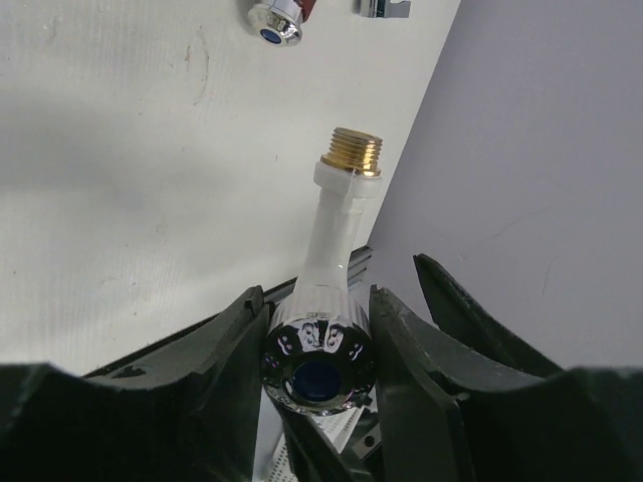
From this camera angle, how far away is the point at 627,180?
1.942 feet

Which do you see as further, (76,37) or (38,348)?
(38,348)

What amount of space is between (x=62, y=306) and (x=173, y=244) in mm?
87

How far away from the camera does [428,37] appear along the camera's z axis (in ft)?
1.842

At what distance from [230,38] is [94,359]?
251 millimetres

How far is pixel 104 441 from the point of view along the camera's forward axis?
0.044m

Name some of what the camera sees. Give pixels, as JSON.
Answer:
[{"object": "white water faucet", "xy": [334, 236]}]

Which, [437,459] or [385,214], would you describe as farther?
[385,214]

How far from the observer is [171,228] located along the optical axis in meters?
0.298

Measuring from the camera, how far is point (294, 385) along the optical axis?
5.00 inches

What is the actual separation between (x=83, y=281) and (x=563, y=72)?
694mm

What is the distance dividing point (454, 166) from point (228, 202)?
0.491 m

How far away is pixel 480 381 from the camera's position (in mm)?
61

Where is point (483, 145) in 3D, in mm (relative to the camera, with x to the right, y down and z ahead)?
(275, -176, 674)

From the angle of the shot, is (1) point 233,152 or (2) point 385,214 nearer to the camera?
(1) point 233,152

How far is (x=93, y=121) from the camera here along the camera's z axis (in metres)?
0.211

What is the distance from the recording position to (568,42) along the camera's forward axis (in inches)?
23.28

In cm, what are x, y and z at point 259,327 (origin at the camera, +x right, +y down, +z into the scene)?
(-2.0, 2.5, 12.4)
